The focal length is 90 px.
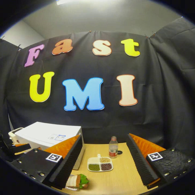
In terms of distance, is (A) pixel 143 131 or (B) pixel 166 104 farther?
(A) pixel 143 131

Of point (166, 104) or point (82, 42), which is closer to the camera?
point (166, 104)

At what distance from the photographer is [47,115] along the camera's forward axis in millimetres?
683

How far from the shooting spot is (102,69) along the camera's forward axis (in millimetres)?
690

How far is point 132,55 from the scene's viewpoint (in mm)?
687

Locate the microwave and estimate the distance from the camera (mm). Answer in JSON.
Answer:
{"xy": [48, 136], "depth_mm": 375}

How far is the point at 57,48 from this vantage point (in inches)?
26.67

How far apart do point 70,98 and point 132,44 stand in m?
0.87

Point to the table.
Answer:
(119, 176)

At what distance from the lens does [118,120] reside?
26.69 inches

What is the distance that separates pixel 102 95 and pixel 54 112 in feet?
1.49

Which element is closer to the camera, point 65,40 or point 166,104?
point 166,104

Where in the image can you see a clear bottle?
(113, 147)

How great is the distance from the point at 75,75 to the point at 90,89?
187mm

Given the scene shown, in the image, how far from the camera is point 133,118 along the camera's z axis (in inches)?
26.43

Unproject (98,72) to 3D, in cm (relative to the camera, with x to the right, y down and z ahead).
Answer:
(0.8, -23.2, 69.0)

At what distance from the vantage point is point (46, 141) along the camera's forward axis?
320 millimetres

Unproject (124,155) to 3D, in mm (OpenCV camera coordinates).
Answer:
(181, 460, 461)

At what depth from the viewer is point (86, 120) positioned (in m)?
0.69

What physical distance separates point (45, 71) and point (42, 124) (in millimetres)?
533
